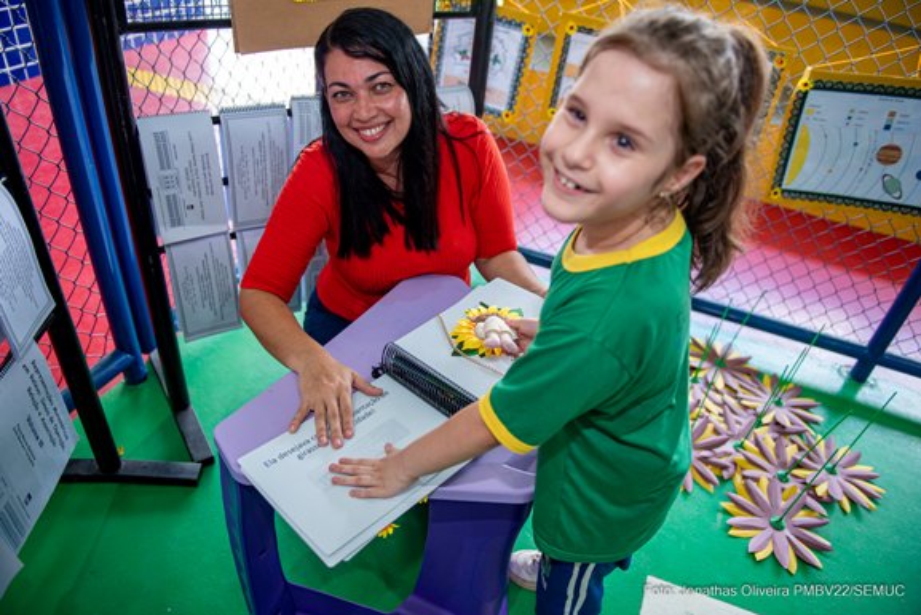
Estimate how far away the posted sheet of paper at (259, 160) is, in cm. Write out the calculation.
Edges: (251, 106), (264, 226)
Physical span ~ 29.1 cm
Span in the image = sqrt((264 - 251)**2 + (226 - 106)**2) = 121 px
Focal length ~ 630 px
Depth = focal length * physical span / span in the image = 630 * 29.1 / 121 = 151.5 cm
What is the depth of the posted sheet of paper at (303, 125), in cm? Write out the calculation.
Edges: (292, 97), (296, 156)
Physical span ~ 14.5 cm
Span in the image = sqrt((296 - 292)**2 + (156 - 97)**2) = 59 px
Depth = focal length * physical span / span in the image = 630 * 14.5 / 59 = 154.8 cm
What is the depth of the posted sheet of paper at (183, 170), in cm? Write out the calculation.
Edges: (172, 114), (193, 239)
Physical span ~ 28.0 cm
Span in the image = sqrt((193 - 172)**2 + (239 - 114)**2) = 127 px
Depth = focal length * physical span / span in the image = 630 * 28.0 / 127 = 138.9 cm
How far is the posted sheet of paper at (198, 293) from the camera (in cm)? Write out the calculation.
Edges: (196, 238), (213, 334)
Physical span ~ 24.3 cm
Span in the image = sqrt((213 - 196)**2 + (334 - 238)**2) = 97 px
Depth = focal length * physical span / span in the image = 630 * 24.3 / 97 = 157.8 cm
